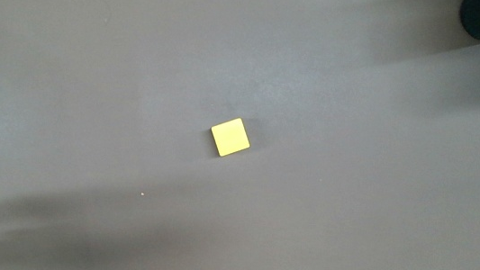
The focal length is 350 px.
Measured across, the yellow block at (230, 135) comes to 2.0 in.
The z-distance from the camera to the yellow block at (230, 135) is 21.7 in.
